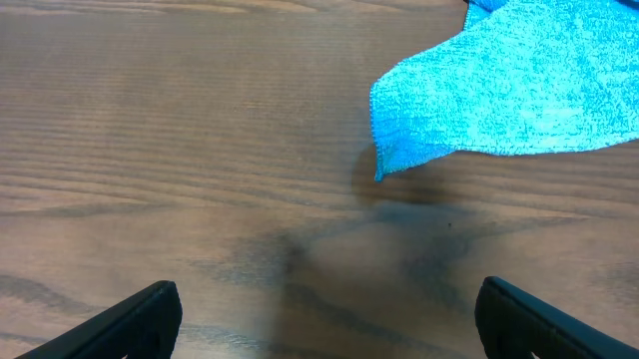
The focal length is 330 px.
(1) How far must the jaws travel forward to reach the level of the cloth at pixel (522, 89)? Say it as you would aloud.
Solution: sixteen centimetres
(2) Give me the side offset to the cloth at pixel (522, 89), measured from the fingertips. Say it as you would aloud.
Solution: right by fourteen centimetres
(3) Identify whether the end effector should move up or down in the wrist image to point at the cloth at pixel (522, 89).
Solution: up
